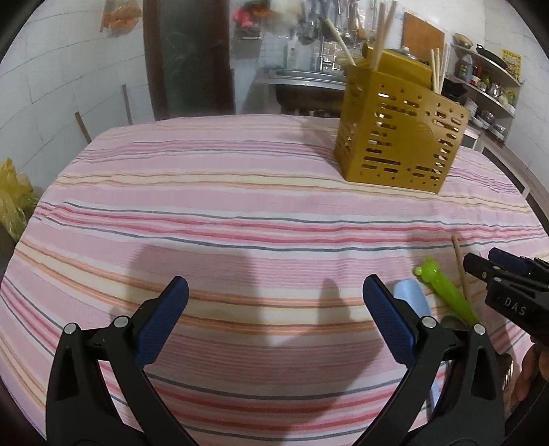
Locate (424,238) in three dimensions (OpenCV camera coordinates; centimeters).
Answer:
(14.8, 2.0, 17.0)

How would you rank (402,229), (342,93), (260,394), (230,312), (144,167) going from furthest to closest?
(342,93), (144,167), (402,229), (230,312), (260,394)

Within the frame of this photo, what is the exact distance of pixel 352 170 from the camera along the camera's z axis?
223mm

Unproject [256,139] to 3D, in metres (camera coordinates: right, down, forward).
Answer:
(-0.026, -0.114, 0.289)

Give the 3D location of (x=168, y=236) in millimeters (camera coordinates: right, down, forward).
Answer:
(-89, 16, 163)

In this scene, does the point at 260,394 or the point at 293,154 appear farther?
the point at 293,154

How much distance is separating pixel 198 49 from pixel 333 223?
154.6 cm

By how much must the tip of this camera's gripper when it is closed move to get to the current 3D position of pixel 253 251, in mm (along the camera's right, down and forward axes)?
(-16, -10, 29)

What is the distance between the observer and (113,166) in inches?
9.38

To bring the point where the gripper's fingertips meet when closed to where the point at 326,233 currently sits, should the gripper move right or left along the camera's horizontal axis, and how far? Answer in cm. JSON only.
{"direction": "right", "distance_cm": 4.4}

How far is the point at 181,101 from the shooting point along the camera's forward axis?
1313mm

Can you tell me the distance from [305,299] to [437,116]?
23.3 centimetres

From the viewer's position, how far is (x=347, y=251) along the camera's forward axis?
162 mm

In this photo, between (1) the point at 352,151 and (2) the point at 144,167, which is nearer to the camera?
(1) the point at 352,151

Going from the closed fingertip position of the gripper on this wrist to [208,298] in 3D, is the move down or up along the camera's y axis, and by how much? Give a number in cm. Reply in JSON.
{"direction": "down", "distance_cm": 1.9}

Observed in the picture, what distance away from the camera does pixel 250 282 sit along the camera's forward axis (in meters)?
0.141

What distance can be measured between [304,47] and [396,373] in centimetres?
151.0

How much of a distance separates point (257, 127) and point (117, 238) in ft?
0.851

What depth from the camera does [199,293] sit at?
0.433 ft

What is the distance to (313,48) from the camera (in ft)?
3.342

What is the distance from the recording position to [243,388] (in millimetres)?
91

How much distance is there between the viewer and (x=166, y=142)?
11.07 inches

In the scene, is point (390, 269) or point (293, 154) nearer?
point (390, 269)

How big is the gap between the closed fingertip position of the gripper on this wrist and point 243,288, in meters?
0.025

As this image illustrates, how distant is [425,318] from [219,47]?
5.233 feet

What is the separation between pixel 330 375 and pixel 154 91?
1798 mm

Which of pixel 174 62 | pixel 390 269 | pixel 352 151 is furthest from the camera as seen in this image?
pixel 174 62
